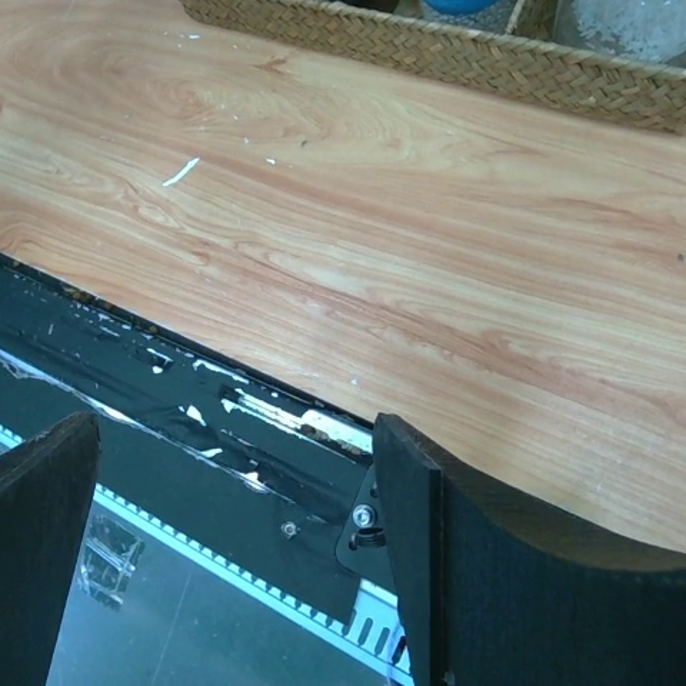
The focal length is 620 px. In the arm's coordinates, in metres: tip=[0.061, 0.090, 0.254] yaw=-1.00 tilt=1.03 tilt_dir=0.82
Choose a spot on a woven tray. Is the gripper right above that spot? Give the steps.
Woven tray: at (649, 96)
Where the gripper would land: (402, 416)
Gap right in the picture ≈ 0.133 m
Gap up in the picture ≈ 0.158 m
Picture right, in the arm's axes = (cos(yaw), sin(yaw)) = (cos(-1.00), sin(-1.00)) = (0.540, -0.841)
Picture up, in the arm's axes = (-sin(yaw), cos(yaw)) = (0.841, 0.540)
Move = gap right × picture right + gap up × picture up = 0.133 × (0.540, -0.841) + 0.158 × (0.841, 0.540) = (0.205, -0.027) m
Goal = tip + move = (0.061, 0.090) + (0.205, -0.027) = (0.266, 0.063) m
Distance to move = √(0.205² + (-0.027)²) = 0.207 m
Lined up (within 0.02 m)? 0.207 ≥ 0.02, so no
